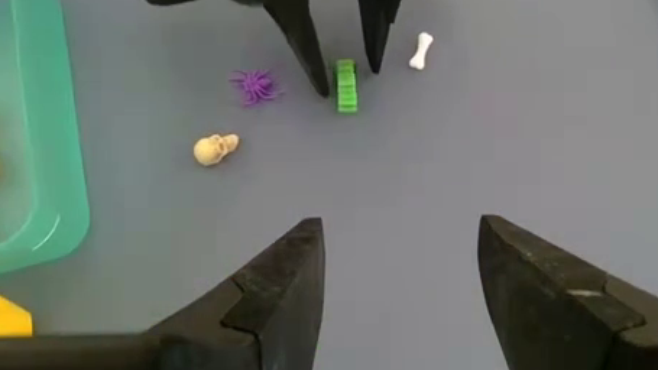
Of the white skull and the small white bone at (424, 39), the object with the larger distance to the gripper's fingertips is the small white bone.
To reach the purple spider, the small white bone would have to move horizontally in the image, toward the left.
